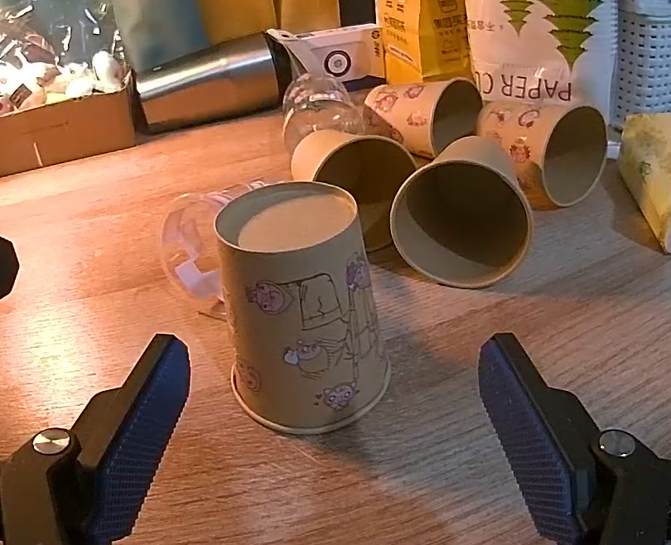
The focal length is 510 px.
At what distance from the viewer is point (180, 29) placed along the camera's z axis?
0.504m

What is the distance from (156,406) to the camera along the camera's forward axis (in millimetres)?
100

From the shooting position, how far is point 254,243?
0.572 ft

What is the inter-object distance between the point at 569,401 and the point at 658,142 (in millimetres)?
288

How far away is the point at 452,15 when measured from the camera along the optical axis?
0.437 m

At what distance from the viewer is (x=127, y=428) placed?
0.086 meters

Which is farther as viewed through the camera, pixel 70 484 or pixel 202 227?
pixel 202 227

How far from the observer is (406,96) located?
38.1 centimetres

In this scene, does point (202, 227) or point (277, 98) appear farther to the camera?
point (277, 98)

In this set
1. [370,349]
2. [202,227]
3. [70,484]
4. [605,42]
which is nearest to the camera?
[70,484]

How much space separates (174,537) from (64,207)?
0.324 m

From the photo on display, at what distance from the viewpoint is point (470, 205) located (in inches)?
11.57

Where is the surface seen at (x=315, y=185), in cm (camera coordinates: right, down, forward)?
(-0.8, -3.5, 20.3)

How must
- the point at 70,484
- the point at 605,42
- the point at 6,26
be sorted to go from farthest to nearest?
the point at 6,26
the point at 605,42
the point at 70,484

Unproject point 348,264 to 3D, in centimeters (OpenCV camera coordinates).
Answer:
(0.4, -0.3, 17.8)

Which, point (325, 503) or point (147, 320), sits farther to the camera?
point (147, 320)

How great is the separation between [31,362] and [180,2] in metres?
0.423

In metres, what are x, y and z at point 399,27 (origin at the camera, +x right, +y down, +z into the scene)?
(0.068, -0.254, 0.486)

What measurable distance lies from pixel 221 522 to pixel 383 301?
14.5 cm

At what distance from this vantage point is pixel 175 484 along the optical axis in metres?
0.186

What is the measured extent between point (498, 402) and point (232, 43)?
20.16 inches

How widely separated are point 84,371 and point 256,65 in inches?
15.13

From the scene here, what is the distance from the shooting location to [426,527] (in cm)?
16.5
